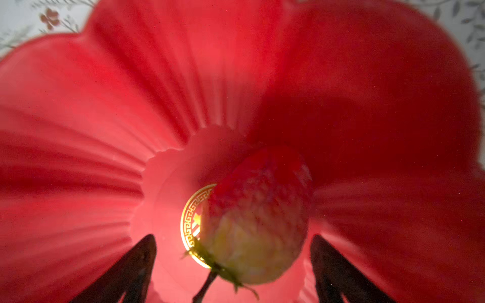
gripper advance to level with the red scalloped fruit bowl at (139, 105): 4 centimeters
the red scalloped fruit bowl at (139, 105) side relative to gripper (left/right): left
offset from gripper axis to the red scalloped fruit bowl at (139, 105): left 5 centimeters / up 6 centimeters
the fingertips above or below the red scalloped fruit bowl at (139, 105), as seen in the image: below
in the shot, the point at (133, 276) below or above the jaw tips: below
